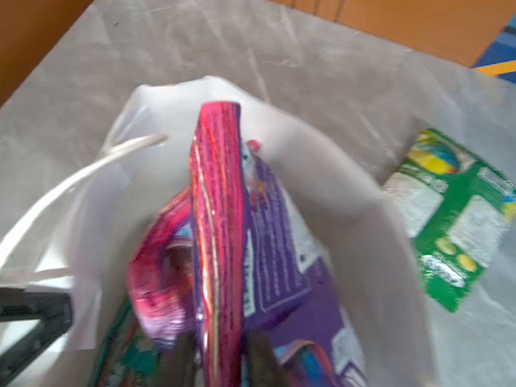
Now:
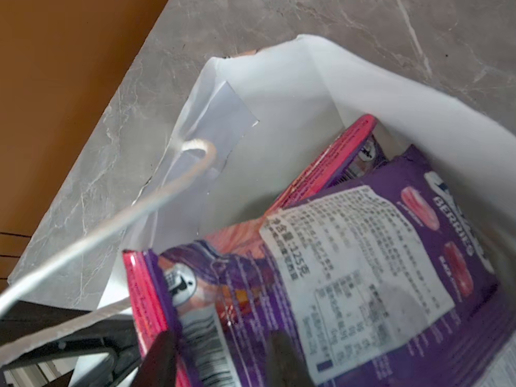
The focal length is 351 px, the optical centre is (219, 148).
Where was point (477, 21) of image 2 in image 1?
[308, 98]
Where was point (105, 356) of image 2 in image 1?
[36, 323]
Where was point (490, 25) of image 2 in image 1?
[316, 102]
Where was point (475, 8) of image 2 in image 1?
[307, 89]
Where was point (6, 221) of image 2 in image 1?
out of view
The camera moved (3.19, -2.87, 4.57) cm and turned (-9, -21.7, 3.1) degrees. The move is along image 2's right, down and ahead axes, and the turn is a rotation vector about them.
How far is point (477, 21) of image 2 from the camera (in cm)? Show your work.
Match in image 1: (308, 98)
Lens distortion: small, but non-square pixels can throw off triangulation
Estimated depth ≈ 35.9 cm
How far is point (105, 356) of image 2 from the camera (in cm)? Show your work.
Match in image 1: (36, 323)
Lens distortion: small, but non-square pixels can throw off triangulation
Estimated depth ≈ 14.3 cm
